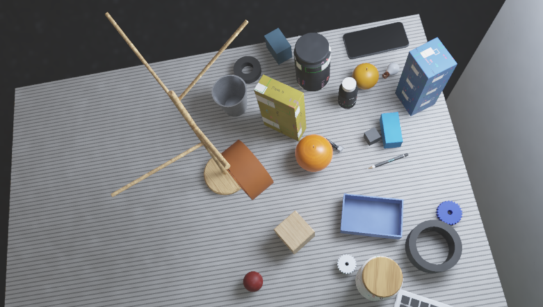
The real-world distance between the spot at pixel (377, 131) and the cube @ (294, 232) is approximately 11.9 in.
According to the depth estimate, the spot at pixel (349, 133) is 42.4 in from the camera.
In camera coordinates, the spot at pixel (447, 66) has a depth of 35.5 in.
